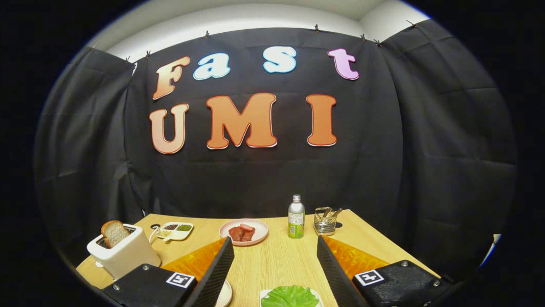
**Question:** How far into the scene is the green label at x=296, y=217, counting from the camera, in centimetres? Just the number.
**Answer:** 55.8

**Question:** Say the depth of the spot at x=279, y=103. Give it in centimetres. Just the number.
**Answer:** 83.4

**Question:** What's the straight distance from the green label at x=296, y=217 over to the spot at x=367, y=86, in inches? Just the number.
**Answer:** 36.4

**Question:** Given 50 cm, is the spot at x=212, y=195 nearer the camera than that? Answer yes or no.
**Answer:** no

